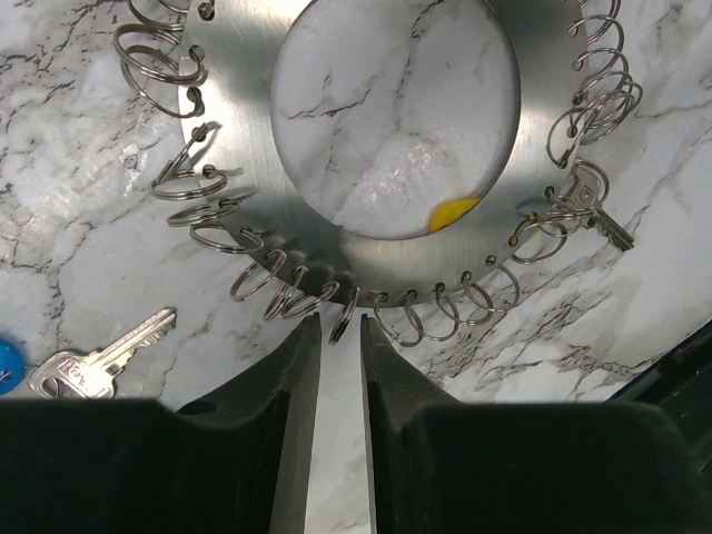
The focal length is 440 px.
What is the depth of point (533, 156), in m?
0.164
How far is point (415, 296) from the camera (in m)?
0.168
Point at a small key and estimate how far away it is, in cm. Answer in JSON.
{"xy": [87, 375], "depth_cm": 14.9}
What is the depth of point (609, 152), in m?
0.174
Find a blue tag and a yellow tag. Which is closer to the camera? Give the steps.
Blue tag: pixel (11, 355), depth ≈ 13.9 cm
Yellow tag: pixel (451, 211), depth ≈ 16.4 cm
Depths: 13.9 < 16.4
Closer: blue tag
